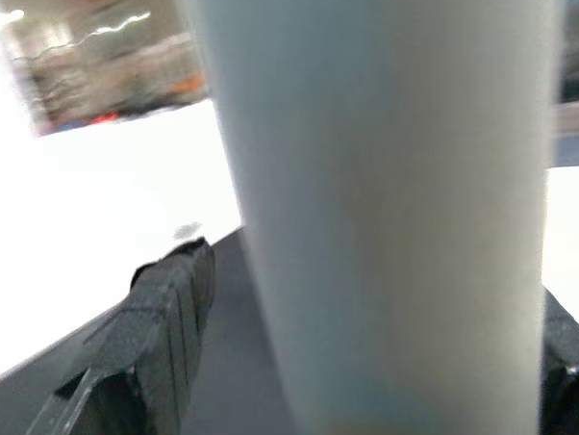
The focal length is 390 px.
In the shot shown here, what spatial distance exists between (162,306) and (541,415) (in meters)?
0.067

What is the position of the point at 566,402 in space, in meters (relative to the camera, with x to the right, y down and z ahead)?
(0.043, 0.029, 0.061)

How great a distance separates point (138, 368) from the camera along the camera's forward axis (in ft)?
0.200

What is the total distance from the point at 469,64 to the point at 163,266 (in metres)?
0.069

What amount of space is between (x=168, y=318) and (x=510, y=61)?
6.5 cm

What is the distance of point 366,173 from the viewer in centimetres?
4.8

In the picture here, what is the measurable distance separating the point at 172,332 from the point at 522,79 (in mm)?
67

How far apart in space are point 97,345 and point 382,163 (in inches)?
2.12

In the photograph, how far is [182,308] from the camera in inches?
3.05

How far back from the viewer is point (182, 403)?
2.91 inches

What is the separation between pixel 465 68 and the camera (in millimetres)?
44

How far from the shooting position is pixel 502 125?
4.7cm

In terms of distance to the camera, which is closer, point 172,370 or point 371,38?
point 371,38

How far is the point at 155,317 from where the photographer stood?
68mm

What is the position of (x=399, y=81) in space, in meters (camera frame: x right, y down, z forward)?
(0.013, -0.015, 0.044)

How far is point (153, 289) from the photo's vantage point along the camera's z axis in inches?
3.00

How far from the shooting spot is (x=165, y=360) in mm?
68

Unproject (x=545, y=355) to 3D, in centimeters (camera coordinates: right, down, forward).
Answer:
(4.2, 2.3, 6.4)

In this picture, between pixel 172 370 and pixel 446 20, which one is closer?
pixel 446 20
